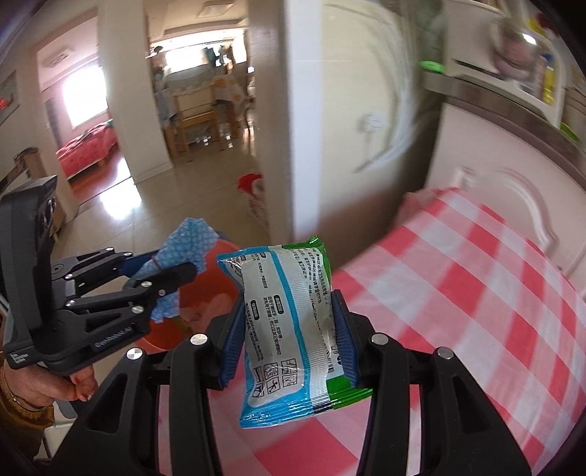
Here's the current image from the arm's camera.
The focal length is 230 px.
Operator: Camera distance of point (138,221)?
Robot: It's about 131.7 centimeters away.
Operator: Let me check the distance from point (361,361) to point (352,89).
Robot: Approximately 38.9 centimeters.
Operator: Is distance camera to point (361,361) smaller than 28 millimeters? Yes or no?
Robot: No
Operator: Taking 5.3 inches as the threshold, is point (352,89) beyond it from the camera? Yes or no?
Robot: Yes
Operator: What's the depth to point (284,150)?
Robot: Maybe 29.5 centimeters.
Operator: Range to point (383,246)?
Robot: It's roughly 24.8 centimeters from the lens.
